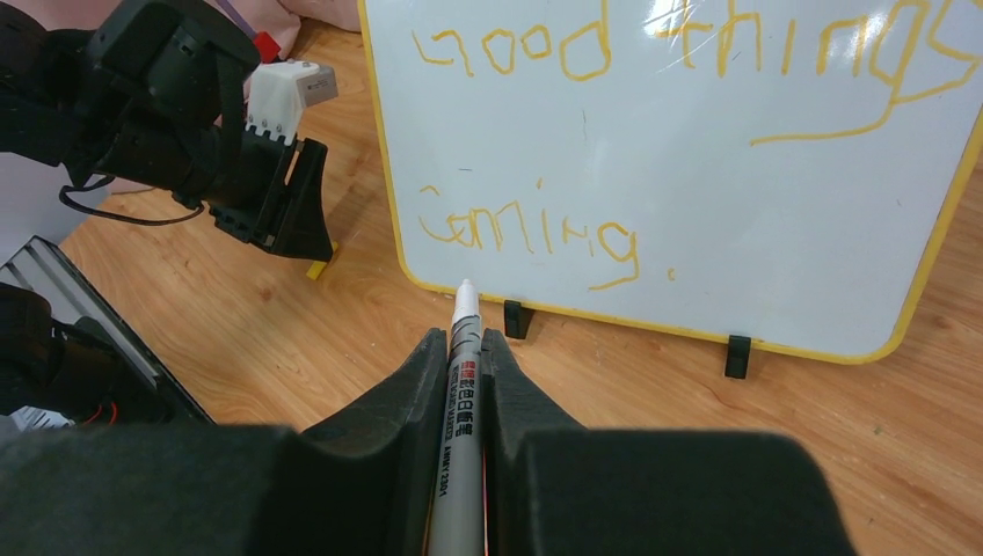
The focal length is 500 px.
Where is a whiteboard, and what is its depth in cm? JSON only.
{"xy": [681, 165], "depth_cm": 29.2}
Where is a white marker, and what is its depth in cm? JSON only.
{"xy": [456, 518], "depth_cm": 8.6}
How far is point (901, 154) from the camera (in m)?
0.246
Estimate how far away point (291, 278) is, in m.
0.499
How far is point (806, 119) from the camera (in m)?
0.256
